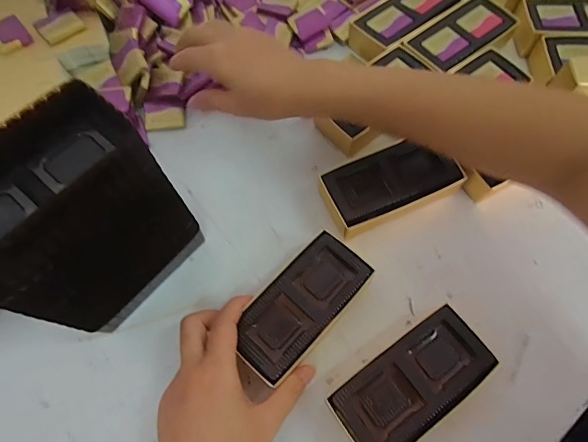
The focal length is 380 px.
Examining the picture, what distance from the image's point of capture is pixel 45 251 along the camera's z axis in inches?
8.08

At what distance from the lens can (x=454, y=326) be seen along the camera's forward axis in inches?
10.71

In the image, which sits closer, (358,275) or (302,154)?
(358,275)

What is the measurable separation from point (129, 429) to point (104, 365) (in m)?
0.052

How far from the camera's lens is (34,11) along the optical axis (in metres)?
0.400

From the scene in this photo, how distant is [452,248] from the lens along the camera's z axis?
326 mm

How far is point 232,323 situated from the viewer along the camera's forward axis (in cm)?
26.7

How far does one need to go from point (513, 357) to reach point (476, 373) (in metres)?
0.054

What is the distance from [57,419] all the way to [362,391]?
0.753ft

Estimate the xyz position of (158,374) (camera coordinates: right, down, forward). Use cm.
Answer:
(-10.7, 12.2, 30.4)

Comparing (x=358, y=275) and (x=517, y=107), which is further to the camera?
(x=358, y=275)

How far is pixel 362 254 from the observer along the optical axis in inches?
12.84

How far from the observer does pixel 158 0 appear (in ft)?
1.336

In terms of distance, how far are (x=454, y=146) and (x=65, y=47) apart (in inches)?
14.74

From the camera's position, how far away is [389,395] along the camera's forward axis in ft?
0.843

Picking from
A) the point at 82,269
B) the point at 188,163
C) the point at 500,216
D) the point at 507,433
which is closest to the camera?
the point at 82,269

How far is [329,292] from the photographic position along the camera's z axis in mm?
294

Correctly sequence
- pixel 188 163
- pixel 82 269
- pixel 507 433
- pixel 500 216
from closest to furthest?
pixel 82 269 < pixel 507 433 < pixel 500 216 < pixel 188 163

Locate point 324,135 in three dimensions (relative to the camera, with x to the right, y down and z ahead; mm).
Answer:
(32, -85, 382)

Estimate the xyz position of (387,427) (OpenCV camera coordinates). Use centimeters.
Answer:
(6.3, 13.8, 24.9)

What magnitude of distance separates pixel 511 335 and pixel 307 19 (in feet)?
1.220

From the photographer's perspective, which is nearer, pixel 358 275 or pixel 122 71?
pixel 358 275

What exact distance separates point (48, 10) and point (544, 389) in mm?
567
